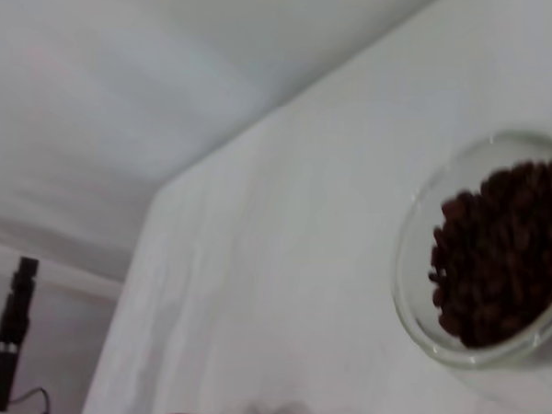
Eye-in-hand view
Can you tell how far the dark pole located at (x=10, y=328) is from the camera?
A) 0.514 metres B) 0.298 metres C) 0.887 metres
A) 0.514 metres
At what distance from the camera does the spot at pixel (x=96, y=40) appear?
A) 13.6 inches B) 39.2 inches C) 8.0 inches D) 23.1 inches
D) 23.1 inches
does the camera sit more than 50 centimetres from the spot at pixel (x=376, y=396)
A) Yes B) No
B) No
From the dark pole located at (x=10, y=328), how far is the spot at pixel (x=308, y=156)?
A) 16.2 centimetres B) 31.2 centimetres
B) 31.2 centimetres
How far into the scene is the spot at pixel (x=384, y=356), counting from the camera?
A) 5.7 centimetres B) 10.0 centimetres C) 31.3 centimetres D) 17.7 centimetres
C) 31.3 centimetres
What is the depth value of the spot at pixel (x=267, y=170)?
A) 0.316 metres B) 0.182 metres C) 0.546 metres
C) 0.546 metres
